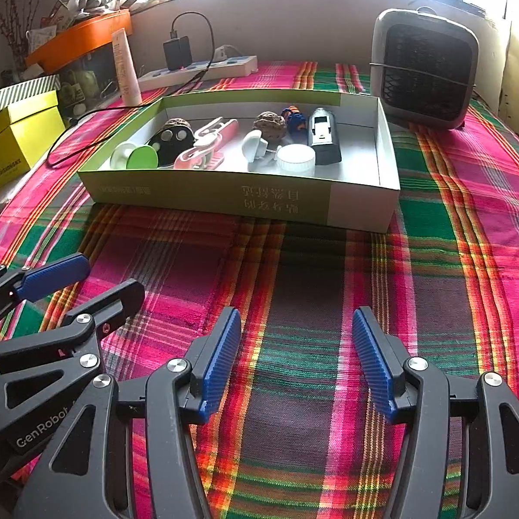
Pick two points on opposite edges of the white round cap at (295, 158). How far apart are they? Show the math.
True size ≈ 2.7 cm
Edge pixels: (275, 158), (315, 159)
Size in the image = sqrt((315 - 275)^2 + (159 - 158)^2) = 40 px
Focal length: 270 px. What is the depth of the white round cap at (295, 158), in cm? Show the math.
Distance = focal length * true size / size in the image = 270 * 2.7 / 40 = 18.2 cm
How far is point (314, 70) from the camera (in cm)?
40.2
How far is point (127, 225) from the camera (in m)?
0.169
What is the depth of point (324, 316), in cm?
12.7
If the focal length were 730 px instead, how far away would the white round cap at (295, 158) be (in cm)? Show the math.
Distance = focal length * true size / size in the image = 730 * 2.7 / 40 = 49.3 cm
